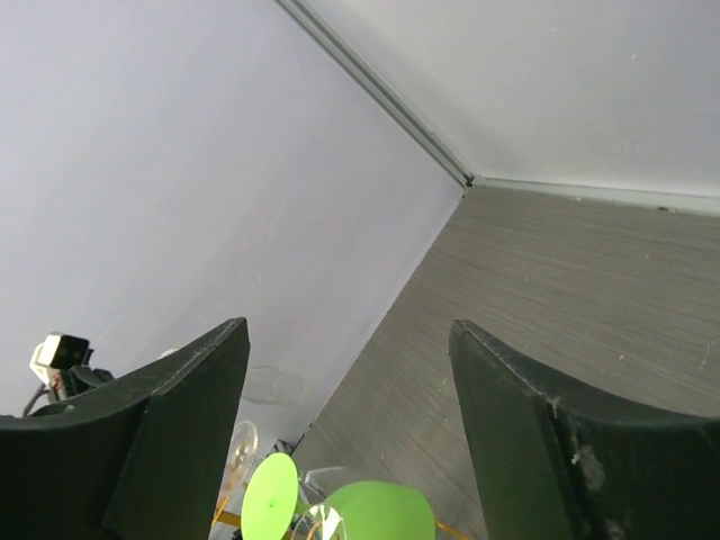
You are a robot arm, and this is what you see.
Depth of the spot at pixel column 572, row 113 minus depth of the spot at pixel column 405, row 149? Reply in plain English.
Looks like -33.3 centimetres.
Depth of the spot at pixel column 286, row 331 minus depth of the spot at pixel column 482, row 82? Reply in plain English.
Looks like 25.9 centimetres.
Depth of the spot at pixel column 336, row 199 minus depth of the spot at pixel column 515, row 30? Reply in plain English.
Looks like 36.8 centimetres.
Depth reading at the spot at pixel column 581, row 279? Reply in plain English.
Maybe 64.4 centimetres.
